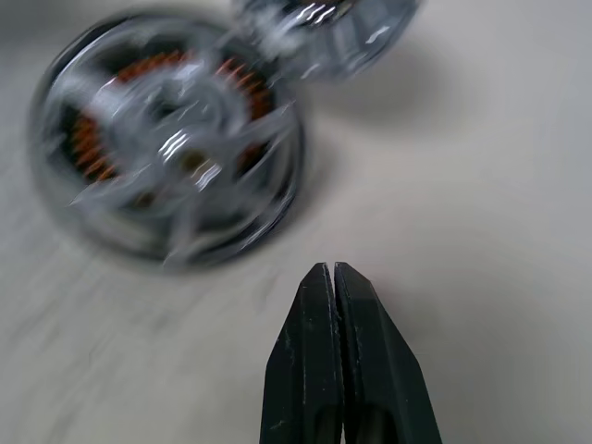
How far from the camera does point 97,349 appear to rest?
0.437 ft

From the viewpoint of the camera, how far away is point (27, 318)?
13.6cm

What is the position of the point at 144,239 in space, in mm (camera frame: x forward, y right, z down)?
(140, -56, 7)

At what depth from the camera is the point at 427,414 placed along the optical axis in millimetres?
59

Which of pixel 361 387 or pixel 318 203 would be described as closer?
pixel 361 387

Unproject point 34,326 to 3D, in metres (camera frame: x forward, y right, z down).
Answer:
(0.135, -0.096, 0.039)

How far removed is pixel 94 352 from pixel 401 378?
0.383 ft

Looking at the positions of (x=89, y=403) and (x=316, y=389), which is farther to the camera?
(x=89, y=403)

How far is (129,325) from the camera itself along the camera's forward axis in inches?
5.38

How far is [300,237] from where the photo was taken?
0.482ft

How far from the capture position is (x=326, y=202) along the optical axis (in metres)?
0.152

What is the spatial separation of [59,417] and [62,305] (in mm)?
39

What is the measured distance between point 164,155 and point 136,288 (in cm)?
5.7

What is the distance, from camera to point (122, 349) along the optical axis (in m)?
0.133

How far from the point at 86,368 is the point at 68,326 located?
18mm

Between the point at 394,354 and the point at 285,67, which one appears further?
the point at 285,67

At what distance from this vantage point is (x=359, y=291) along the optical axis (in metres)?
0.081
